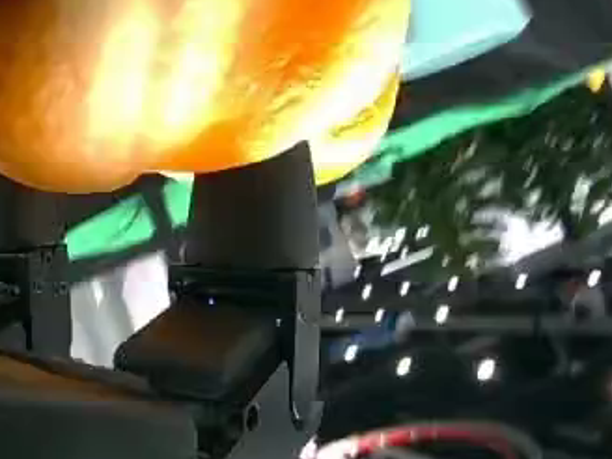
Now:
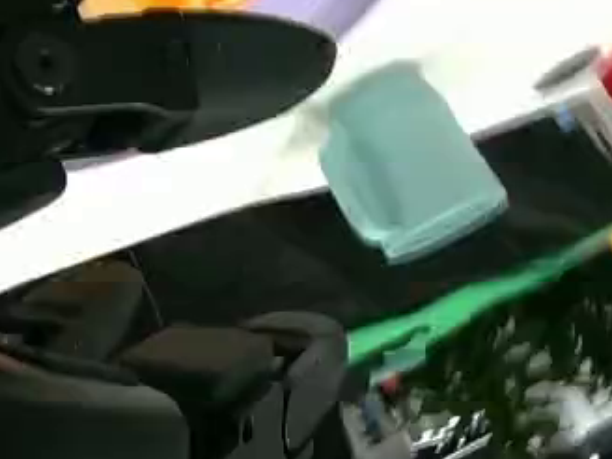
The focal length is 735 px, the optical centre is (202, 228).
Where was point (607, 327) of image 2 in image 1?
[562, 161]
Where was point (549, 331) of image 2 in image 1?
[507, 159]
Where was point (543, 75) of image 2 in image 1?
out of view
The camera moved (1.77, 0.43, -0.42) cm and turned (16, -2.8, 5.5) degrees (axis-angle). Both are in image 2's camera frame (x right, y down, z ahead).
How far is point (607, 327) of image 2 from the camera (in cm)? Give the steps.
Match in image 1: (562, 161)
Lens distortion: small
With the camera's turn undone = (562, 161) rotated by (-16, 2.8, -5.5) degrees = (612, 331)
Shift in x = 612 − 607 = 5 px, too small to triangulate
Depth ≈ 368.9 cm
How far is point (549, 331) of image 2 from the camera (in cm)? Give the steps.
Match in image 1: (507, 159)
Lens distortion: small
With the camera's turn undone = (507, 159) rotated by (-16, 2.8, -5.5) degrees = (554, 335)
Shift in x = 554 − 549 = 5 px, too small to triangulate
Depth ≈ 382.4 cm
